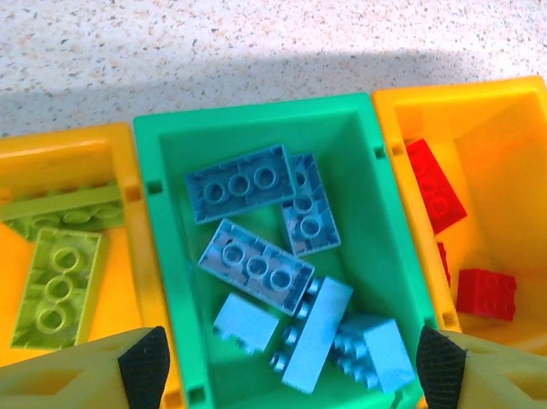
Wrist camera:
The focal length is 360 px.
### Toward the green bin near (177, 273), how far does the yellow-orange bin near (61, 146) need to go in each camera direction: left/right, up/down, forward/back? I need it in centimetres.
Right 5 centimetres / down 5 centimetres / back 0 centimetres

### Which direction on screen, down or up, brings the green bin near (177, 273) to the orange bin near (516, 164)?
Up

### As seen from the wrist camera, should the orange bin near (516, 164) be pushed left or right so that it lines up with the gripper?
Left

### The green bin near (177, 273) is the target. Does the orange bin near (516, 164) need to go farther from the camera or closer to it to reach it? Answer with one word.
Closer

